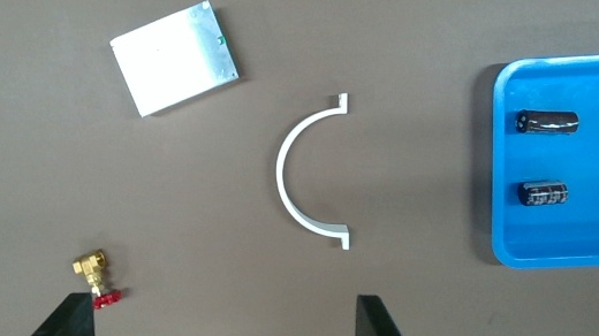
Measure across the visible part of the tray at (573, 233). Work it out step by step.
Real span ≈ 26.1 cm
Edge pixels: (554, 58), (554, 266)
Span in pixels = 266 - 58 = 208 px
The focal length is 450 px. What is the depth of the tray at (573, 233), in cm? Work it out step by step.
Distance = focal length × real span / span in pixels = 450 × 26.1 / 208 = 56.5 cm
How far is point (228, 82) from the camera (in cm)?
54.6
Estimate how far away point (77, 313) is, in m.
0.137
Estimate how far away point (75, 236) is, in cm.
60.9
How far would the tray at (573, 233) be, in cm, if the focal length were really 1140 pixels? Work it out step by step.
Distance = focal length × real span / span in pixels = 1140 × 26.1 / 208 = 143.0 cm
